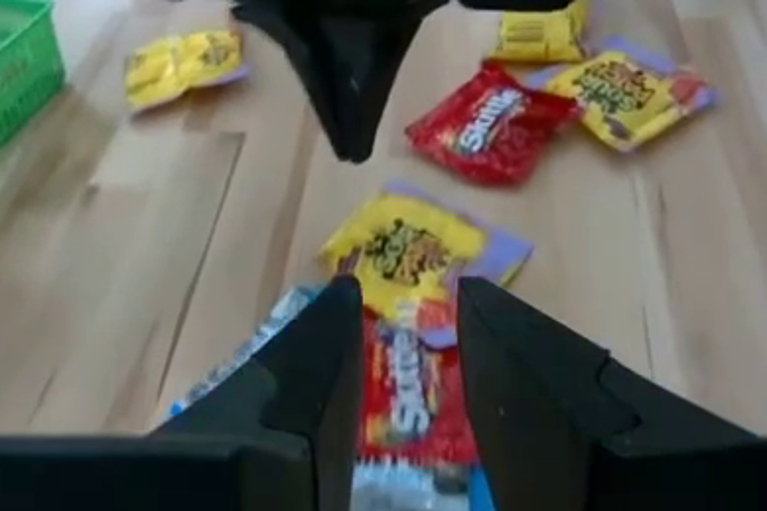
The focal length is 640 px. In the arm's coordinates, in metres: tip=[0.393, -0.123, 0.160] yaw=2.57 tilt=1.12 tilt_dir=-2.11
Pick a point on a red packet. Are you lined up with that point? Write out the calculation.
Red packet: pixel (403, 403)
Where the gripper would land if lowered vertically: below the image
Offset right in the image ≈ -0.003 m
Offset up in the image ≈ 0.051 m
Image right, in the arm's axes = (cos(yaw), sin(yaw)) = (cos(2.57), sin(2.57)) = (-0.841, 0.541)
Image up, in the arm's axes = (-sin(yaw), cos(yaw)) = (-0.541, -0.841)
Move = offset right × image right + offset up × image up = -0.003 × (-0.841, 0.541) + 0.051 × (-0.541, -0.841) = (-0.025, -0.045) m
Goal = tip + move = (0.393, -0.123) + (-0.025, -0.045) = (0.368, -0.168) m
Length of the move = √((-0.025)² + (-0.045)²) = 0.051 m
Lined up (within 0.02 m)? 0.051 ≥ 0.02, so no
